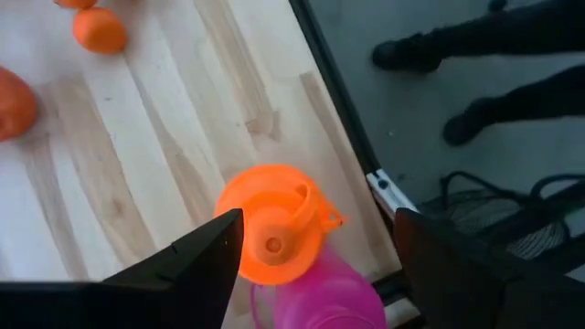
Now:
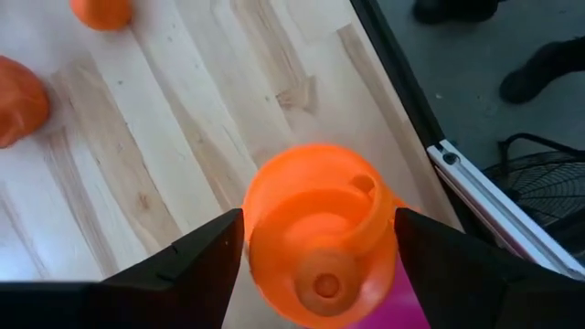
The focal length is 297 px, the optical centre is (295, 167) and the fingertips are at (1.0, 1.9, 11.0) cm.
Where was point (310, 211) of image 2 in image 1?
[268, 205]
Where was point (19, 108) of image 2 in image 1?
[12, 115]
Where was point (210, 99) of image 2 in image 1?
[188, 120]
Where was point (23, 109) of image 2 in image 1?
[15, 116]
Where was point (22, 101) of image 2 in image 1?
[15, 109]
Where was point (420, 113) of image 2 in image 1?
[363, 147]
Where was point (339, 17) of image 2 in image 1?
[302, 64]
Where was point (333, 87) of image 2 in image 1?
[294, 120]
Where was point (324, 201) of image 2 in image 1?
[278, 199]
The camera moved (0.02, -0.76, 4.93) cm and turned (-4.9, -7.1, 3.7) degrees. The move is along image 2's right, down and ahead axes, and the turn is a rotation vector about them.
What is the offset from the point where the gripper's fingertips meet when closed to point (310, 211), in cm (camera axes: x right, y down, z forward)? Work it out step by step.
Same point in image 1: (268, 205)
Lens distortion: small
Without the rotation = (268, 205) rotated by (4.9, 7.1, -3.7) degrees = (307, 180)
Shift in y = 180 − 211 = -31 px
Pixels from centre = 180 − 167 = 13 px
Depth = (focal length × move down − pixels from centre × move ahead) ÷ shift = (297 × (-0.76) − 13 × 4.93) ÷ (-31) = (-225.72 − 64.09) ÷ (-31) = -289.81 ÷ (-31) = 9.3 cm
Right of the camera = (x − centre x) × depth ÷ focal length = (310 − 295) × 9.3 ÷ 297 = 0.5 cm
Down from the camera = (y − centre y) × depth ÷ focal length = (211 − 167) × 9.3 ÷ 297 = 1.4 cm
From the fingertips = (right, down, depth) − fingertips = (0.5, 1.4, 9.3) − (1.0, 1.9, 11.0) = (-0.5, -0.5, -1.7) cm
Is that point where the fingertips would close? maybe
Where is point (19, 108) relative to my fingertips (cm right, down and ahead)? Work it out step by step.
Same point in image 1: (12, 115)
Lens distortion: small
Without the rotation = (12, 115) rotated by (4.9, 7.1, -3.7) degrees = (68, 111)
Shift in x = 68 − 19 = 49 px
Pixels from centre = 68 − 295 = -227 px
Depth = (focal length × move right − pixels from centre × move ahead) ÷ shift = (297 × 0.02 − (-227) × 4.93) ÷ 49 = (5.94 − (-1119.11)) ÷ 49 = 1125.05 ÷ 49 = 23.0 cm
Right of the camera ≈ -21.6 cm
Down from the camera ≈ -4.7 cm
From the fingertips = (right, down, depth) − fingertips = (-21.6, -4.7, 23.0) − (1.0, 1.9, 11.0) = (-22.6, -6.6, 12.0) cm
Is that point where the fingertips would close? no
